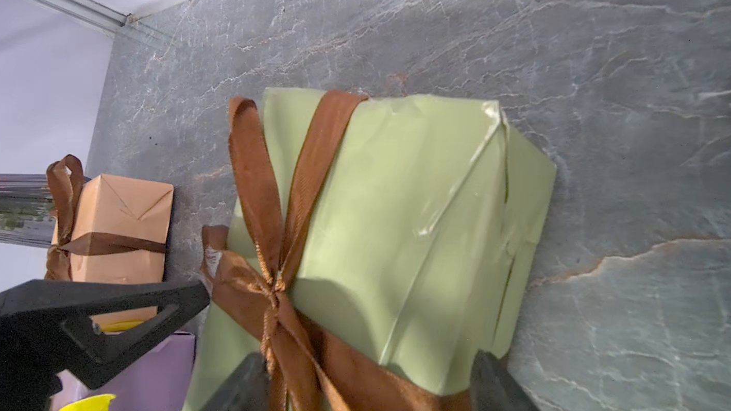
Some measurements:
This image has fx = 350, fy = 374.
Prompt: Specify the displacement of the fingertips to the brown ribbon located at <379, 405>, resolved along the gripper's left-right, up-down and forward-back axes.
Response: 0.3 centimetres to the right, 1.6 centimetres down, 0.3 centimetres forward

